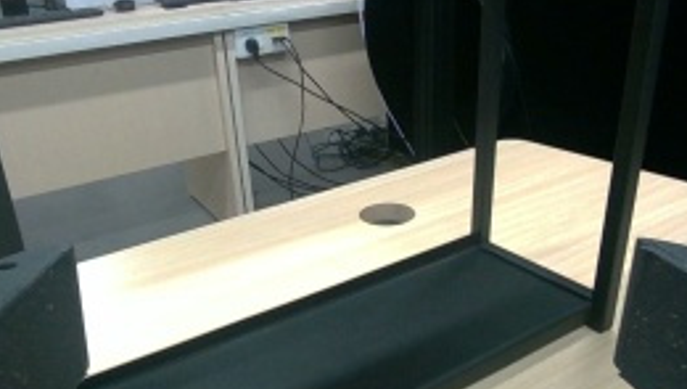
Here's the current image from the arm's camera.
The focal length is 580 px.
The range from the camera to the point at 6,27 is 140 cm.
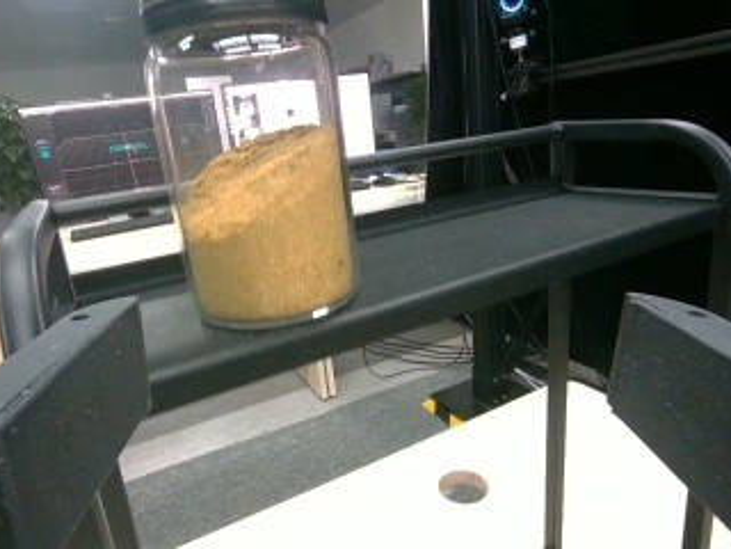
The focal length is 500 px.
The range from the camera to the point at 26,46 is 411 cm.
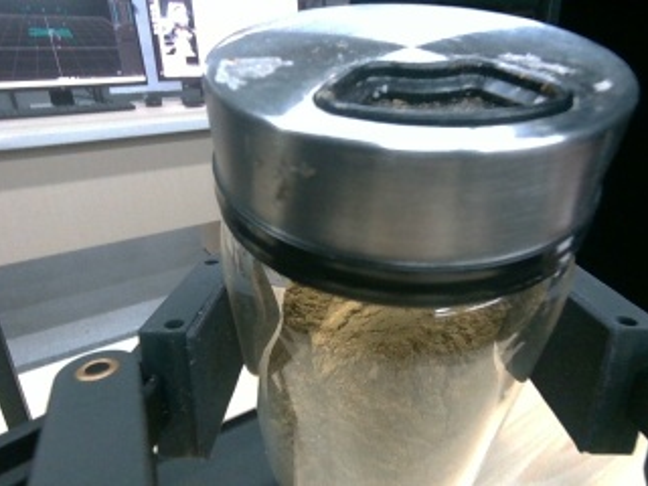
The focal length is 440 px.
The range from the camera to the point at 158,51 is 167 cm.
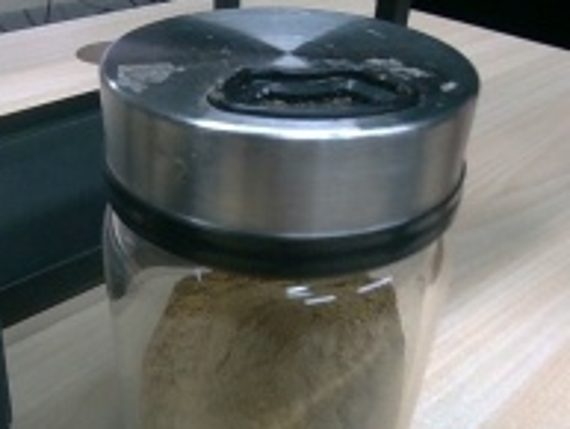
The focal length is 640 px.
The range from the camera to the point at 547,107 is 45 cm.
